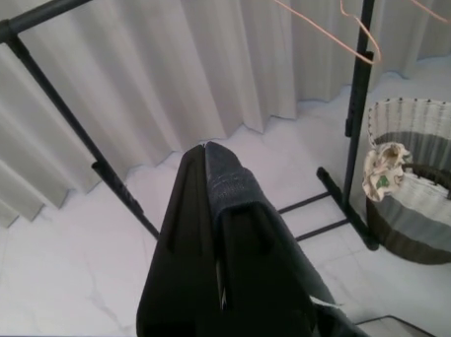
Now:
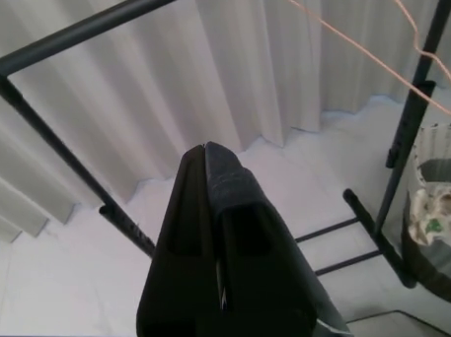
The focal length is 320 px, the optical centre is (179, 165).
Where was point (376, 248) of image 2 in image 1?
[344, 217]
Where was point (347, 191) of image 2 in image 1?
[320, 169]
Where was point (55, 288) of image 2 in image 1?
[50, 266]
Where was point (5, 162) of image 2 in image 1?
[4, 145]
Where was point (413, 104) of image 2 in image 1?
[359, 73]
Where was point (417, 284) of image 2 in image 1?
[380, 246]
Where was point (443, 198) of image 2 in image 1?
[387, 154]
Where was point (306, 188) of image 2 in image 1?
[283, 169]
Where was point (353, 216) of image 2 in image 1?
[325, 190]
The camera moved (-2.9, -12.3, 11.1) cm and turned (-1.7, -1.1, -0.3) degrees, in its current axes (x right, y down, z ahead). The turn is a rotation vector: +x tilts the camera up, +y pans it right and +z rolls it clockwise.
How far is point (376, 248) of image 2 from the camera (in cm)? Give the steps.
Same point in image 1: (344, 217)
Lens distortion: small
With the camera's turn undone = (344, 217) rotated by (1.7, 1.1, 0.3) degrees = (351, 209)
Shift in y = 209 − 248 = -39 px
Pixels from centre = 209 − 165 = 44 px
Depth = (focal length × move down − pixels from centre × move ahead) ÷ shift = (320 × (-12.3) − 44 × 11.1) ÷ (-39) = (-3936 − 488.4) ÷ (-39) = -4424.4 ÷ (-39) = 113.4 cm
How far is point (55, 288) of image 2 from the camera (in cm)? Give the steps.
Same point in image 1: (50, 266)
Lens distortion: small
With the camera's turn undone = (50, 266) rotated by (1.7, 1.1, 0.3) degrees = (58, 254)
Shift in y = 254 − 288 = -34 px
Pixels from centre = 254 − 165 = 89 px
Depth = (focal length × move down − pixels from centre × move ahead) ÷ shift = (320 × (-12.3) − 89 × 11.1) ÷ (-34) = (-3936 − 987.9) ÷ (-34) = -4923.9 ÷ (-34) = 144.8 cm
